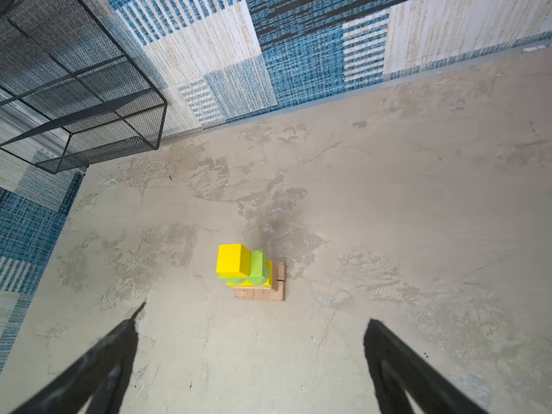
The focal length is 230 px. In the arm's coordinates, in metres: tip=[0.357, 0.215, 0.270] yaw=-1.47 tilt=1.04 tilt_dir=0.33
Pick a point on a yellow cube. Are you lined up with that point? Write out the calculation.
Yellow cube: pixel (232, 268)
Spot straight below the gripper: (320, 346)
Error right in the image ≈ -0.069 m
Error up in the image ≈ 0.068 m
Image right, in the arm's axes = (cos(yaw), sin(yaw)) = (cos(-1.47), sin(-1.47)) = (0.101, -0.995)
Image up, in the arm's axes = (-sin(yaw), cos(yaw)) = (0.995, 0.101)
Move = error right × image right + error up × image up = -0.069 × (0.101, -0.995) + 0.068 × (0.995, 0.101) = (0.061, 0.076) m
New position = tip + move = (0.357, 0.215) + (0.061, 0.076) = (0.418, 0.291) m
Length of the move = √(0.061² + 0.076²) = 0.097 m
Lined up (within 0.02 m)? 0.097 ≥ 0.02, so no
